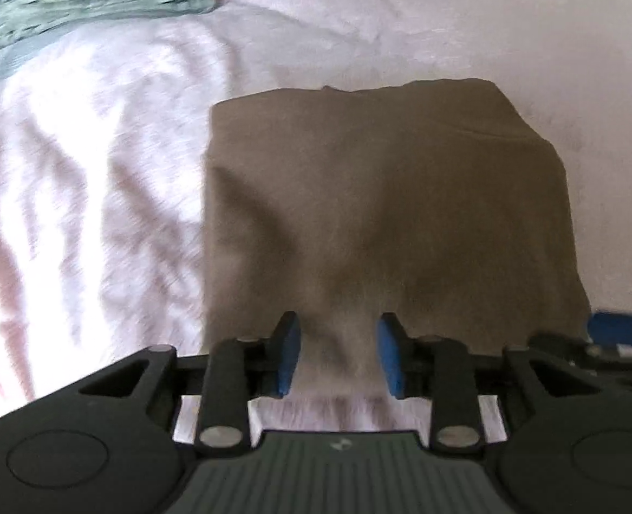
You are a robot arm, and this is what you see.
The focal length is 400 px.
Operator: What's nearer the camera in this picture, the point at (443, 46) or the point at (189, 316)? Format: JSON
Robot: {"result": "point at (189, 316)"}
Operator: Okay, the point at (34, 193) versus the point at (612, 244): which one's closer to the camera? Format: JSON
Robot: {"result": "point at (34, 193)"}
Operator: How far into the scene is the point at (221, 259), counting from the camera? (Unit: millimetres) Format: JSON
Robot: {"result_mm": 203}
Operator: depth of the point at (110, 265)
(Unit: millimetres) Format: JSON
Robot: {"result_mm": 216}
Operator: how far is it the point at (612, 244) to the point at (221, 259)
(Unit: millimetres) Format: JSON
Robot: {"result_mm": 306}
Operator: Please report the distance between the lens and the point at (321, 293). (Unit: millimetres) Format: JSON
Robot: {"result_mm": 198}
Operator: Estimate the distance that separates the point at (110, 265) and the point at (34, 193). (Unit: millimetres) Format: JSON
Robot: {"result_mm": 93}
